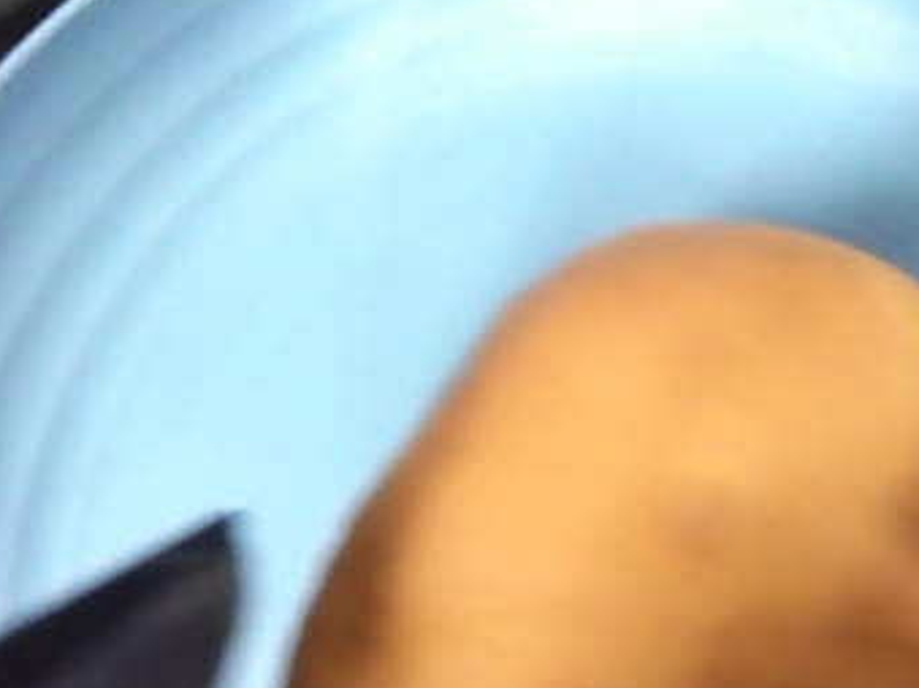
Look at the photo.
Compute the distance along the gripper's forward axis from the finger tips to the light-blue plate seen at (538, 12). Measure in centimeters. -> 5.5 cm more.
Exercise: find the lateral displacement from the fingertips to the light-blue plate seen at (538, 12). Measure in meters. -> Approximately 0.010 m left.
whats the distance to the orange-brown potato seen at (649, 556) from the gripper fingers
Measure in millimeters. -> I estimate 32 mm.
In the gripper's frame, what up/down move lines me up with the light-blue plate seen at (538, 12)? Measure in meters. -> Move 0.050 m up.
